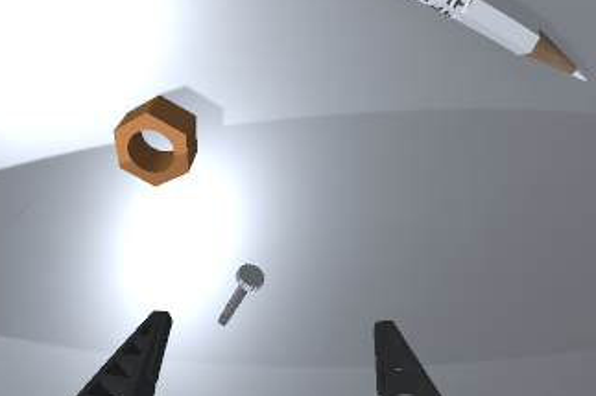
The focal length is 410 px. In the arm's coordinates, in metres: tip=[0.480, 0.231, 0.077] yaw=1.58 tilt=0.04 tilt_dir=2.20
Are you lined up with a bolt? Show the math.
Bolt: at (248, 280)
Going straight down, the gripper lands at: (274, 271)
Error right in the picture: about -0.007 m
Error up in the picture: about 0.004 m
Picture right, in the arm's axes = (cos(yaw), sin(yaw)) = (cos(1.58), sin(1.58)) = (-0.009, 1.000)
Picture up, in the arm's axes = (-sin(yaw), cos(yaw)) = (-1.000, -0.009)
Move = error right * picture right + error up * picture up = -0.007 * (-0.009, 1.000) + 0.004 * (-1.000, -0.009) = (-0.004, -0.007) m
New position = tip + move = (0.480, 0.231) + (-0.004, -0.007) = (0.476, 0.224) m
Length of the move = sqrt((-0.004)^2 + (-0.007)^2) = 0.008 m
Lined up (within 0.02 m)? 0.008 < 0.02, so yes
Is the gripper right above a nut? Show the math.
Nut: at (150, 157)
Going straight down, the gripper lands at: (274, 271)
Error right in the picture: about -0.031 m
Error up in the picture: about 0.050 m
Picture right, in the arm's axes = (cos(yaw), sin(yaw)) = (cos(1.58), sin(1.58)) = (-0.009, 1.000)
Picture up, in the arm's axes = (-sin(yaw), cos(yaw)) = (-1.000, -0.009)
Move = error right * picture right + error up * picture up = -0.031 * (-0.009, 1.000) + 0.050 * (-1.000, -0.009) = (-0.050, -0.031) m
New position = tip + move = (0.480, 0.231) + (-0.050, -0.031) = (0.430, 0.200) m
Length of the move = sqrt((-0.050)^2 + (-0.031)^2) = 0.059 m
Lined up (within 0.02 m)? 0.059 >= 0.02, so no
